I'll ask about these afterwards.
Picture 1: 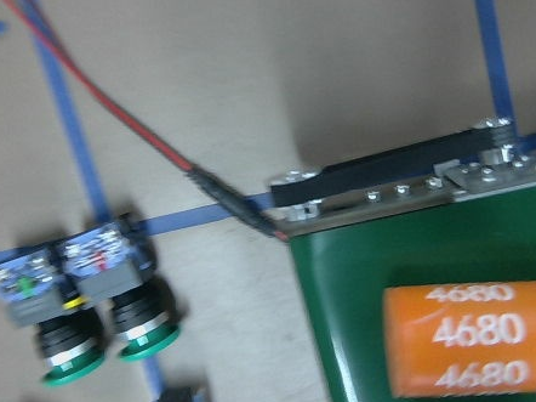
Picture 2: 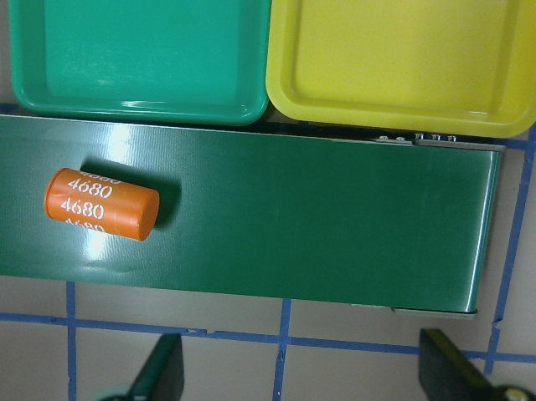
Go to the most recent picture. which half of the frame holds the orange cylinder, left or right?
Left
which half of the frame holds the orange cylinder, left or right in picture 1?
Right
